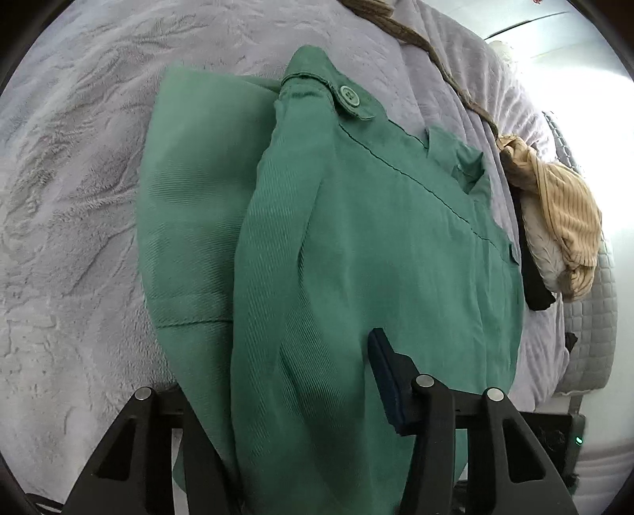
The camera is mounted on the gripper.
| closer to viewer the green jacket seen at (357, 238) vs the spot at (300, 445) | spot at (300, 445) |
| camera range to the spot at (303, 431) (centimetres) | 7.6 |
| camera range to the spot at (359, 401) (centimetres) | 9.1 |
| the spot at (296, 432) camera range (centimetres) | 7.4 |
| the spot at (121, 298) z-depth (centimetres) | 7.5 |
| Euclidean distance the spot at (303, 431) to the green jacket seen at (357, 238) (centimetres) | 9.2 |
